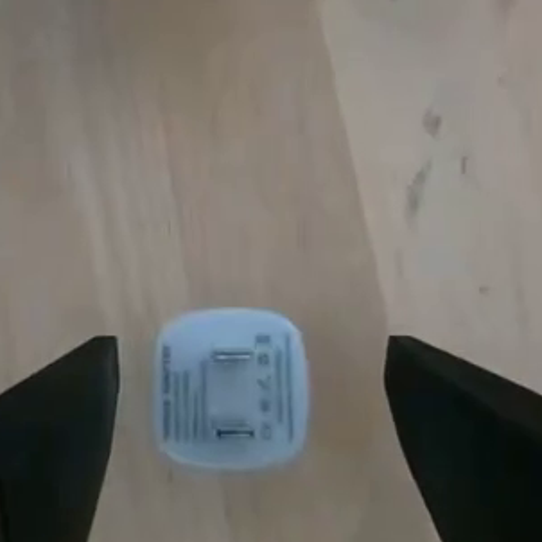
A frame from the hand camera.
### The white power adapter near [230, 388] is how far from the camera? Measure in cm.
11 centimetres

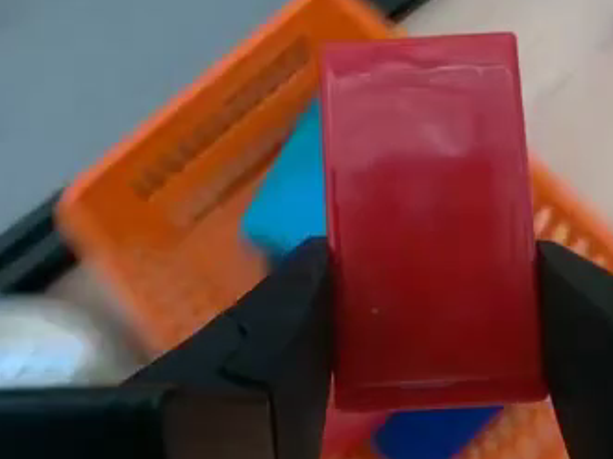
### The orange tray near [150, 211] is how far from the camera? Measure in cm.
21 centimetres

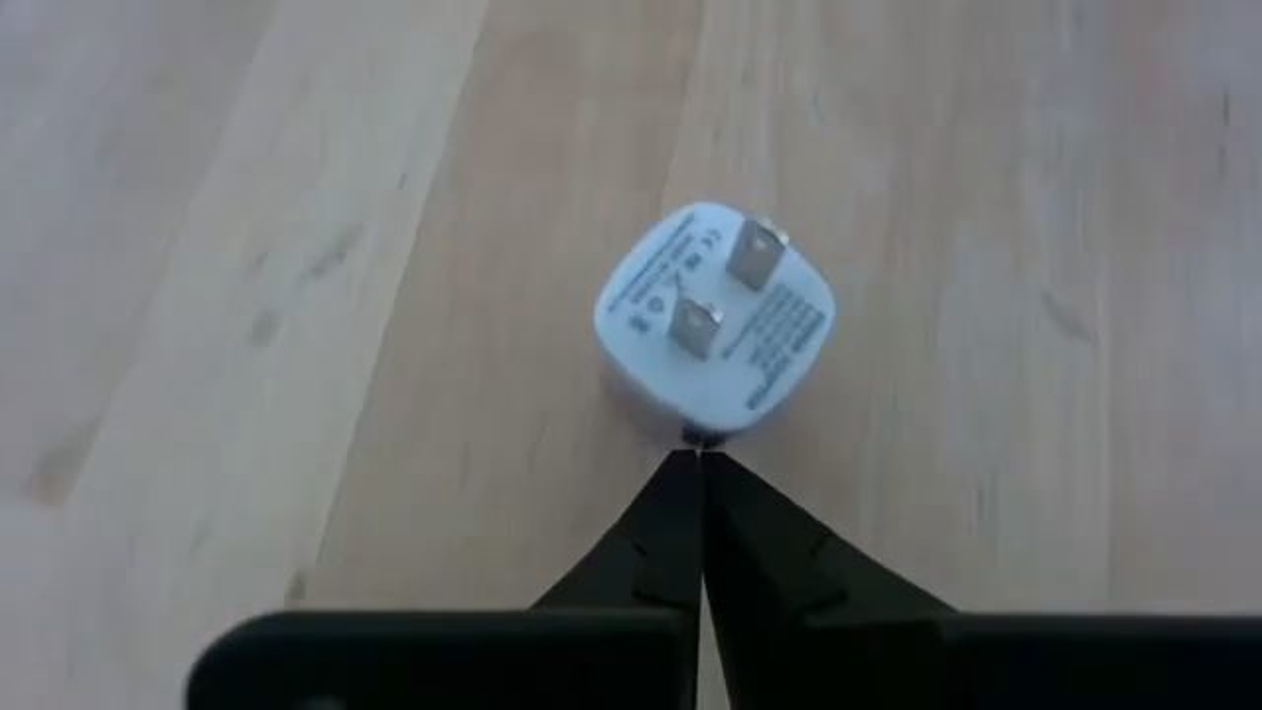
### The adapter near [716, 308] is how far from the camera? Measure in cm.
9 centimetres

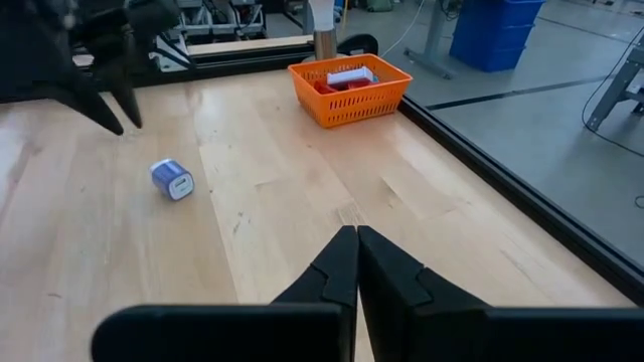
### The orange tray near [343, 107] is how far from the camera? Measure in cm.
44 centimetres

